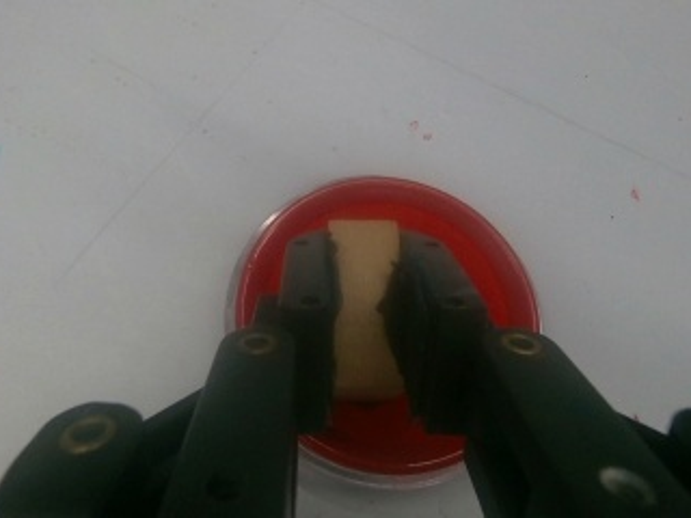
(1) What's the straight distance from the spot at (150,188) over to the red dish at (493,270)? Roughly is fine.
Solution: roughly 0.10 m
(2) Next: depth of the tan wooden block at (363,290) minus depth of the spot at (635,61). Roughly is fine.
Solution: roughly -0.09 m
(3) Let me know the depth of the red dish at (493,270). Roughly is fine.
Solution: roughly 0.12 m
